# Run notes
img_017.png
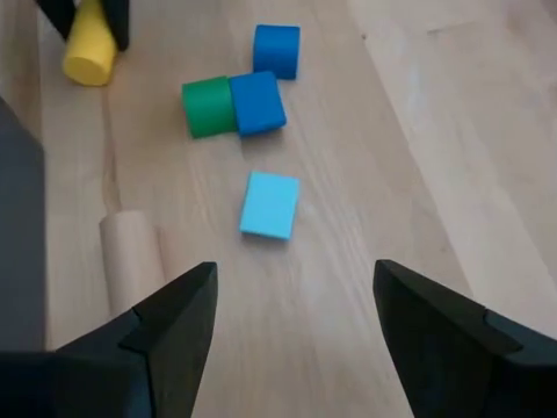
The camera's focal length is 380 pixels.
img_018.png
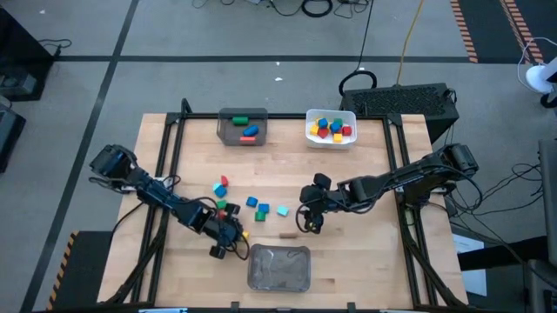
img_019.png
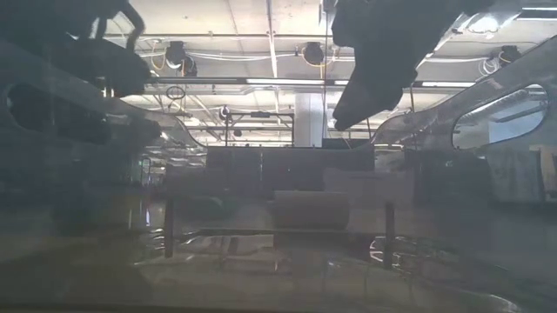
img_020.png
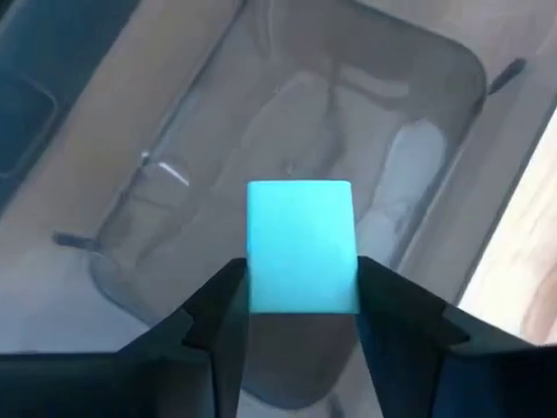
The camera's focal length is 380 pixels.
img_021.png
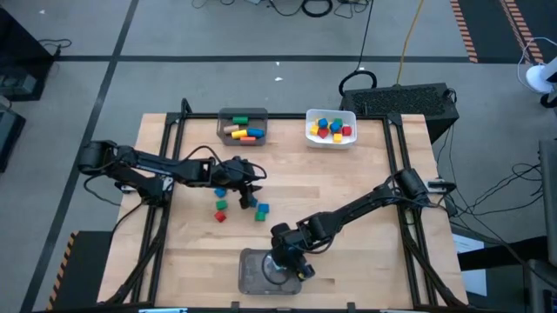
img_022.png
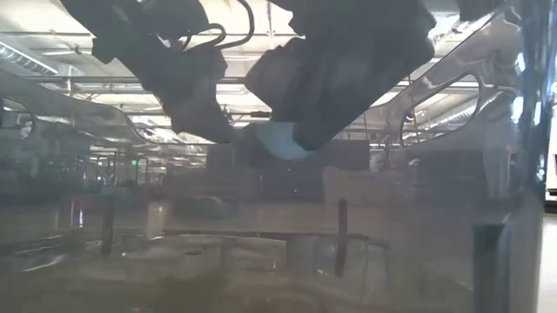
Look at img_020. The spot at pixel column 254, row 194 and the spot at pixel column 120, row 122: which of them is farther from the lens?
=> the spot at pixel column 120, row 122
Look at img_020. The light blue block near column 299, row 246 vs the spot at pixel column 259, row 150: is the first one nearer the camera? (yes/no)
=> yes
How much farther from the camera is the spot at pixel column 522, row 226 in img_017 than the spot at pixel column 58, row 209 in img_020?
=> 6.4 centimetres
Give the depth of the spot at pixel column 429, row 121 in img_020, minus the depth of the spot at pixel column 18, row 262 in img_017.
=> -2.7 centimetres
